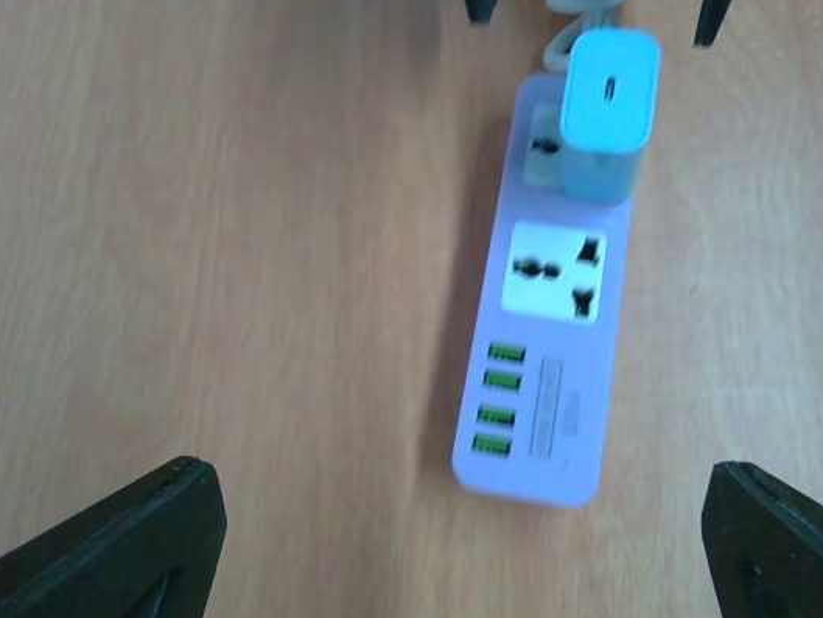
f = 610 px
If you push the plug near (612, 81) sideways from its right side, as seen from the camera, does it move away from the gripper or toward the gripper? toward the gripper
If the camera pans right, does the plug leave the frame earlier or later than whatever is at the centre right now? later
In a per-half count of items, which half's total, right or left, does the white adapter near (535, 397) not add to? left
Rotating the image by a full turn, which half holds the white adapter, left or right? right
